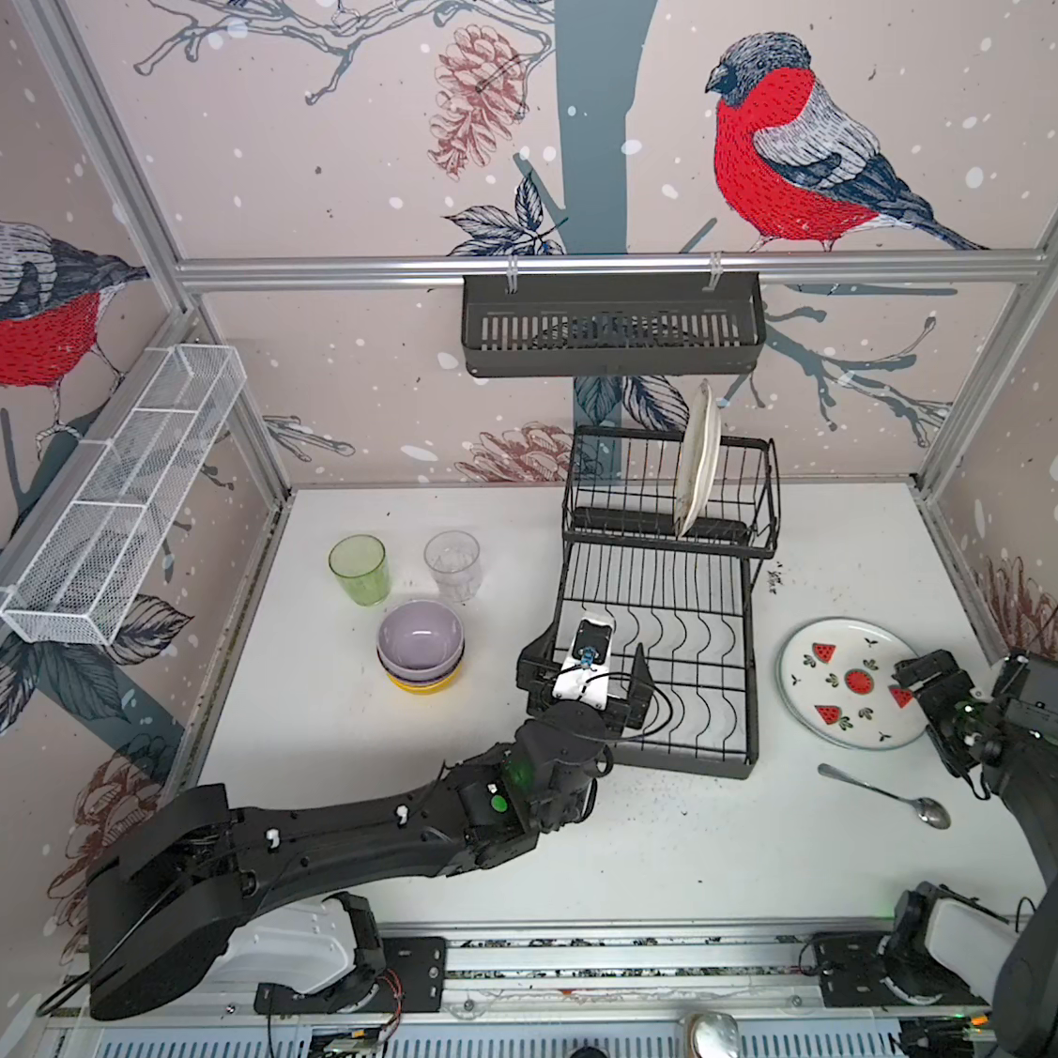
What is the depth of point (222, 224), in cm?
91.5
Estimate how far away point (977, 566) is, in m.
1.14
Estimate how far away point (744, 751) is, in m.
0.89
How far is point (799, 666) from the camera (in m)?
0.98
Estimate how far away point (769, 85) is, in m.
0.81
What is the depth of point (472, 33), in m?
0.77
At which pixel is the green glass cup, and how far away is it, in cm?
(359, 561), 102.7 cm
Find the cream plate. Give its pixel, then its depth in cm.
(698, 469), 76.6 cm
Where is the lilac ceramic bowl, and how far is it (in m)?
(422, 641), 0.952 m
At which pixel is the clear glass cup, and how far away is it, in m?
(452, 556), 1.085 m
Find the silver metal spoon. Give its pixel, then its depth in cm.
(933, 811), 86.7 cm
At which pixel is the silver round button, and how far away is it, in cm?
(709, 1035), 62.3 cm
